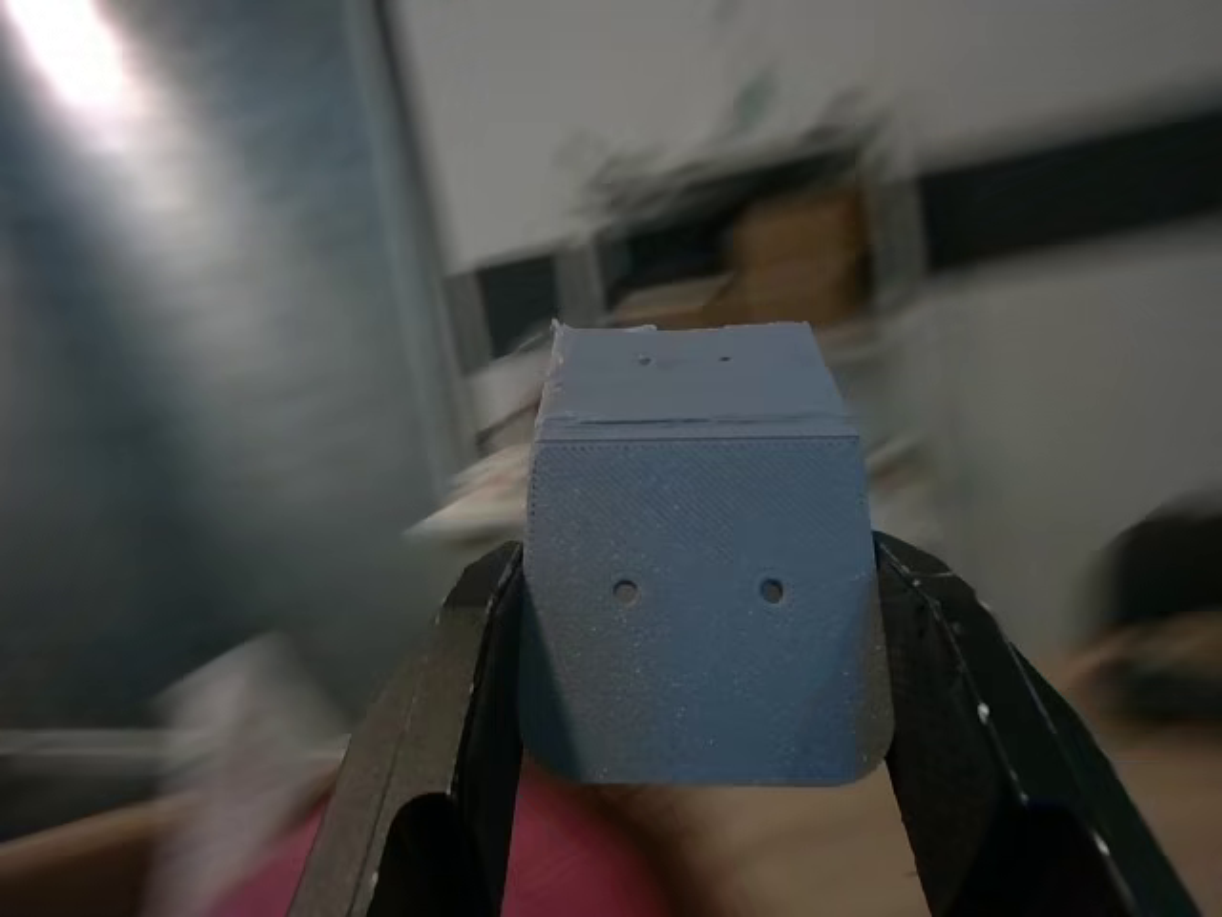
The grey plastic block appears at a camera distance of four inches.
